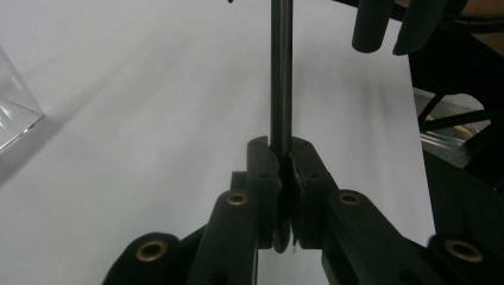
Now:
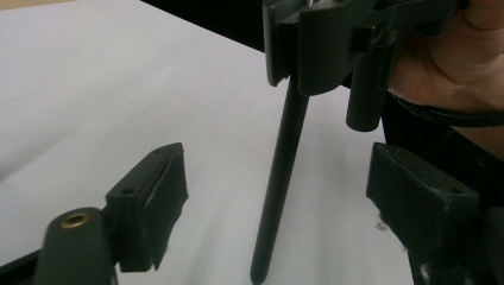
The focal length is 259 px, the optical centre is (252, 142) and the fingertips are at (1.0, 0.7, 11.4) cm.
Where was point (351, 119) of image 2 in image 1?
[356, 40]
